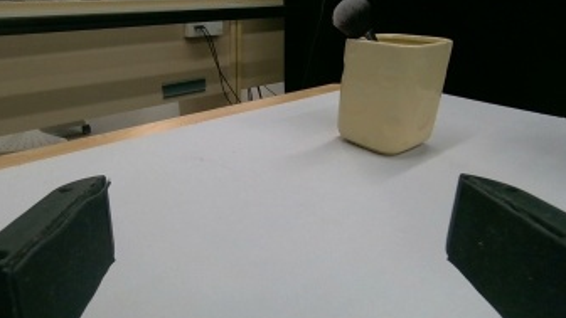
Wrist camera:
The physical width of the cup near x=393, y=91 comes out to 10 cm.
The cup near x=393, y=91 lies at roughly 34 cm from the camera.
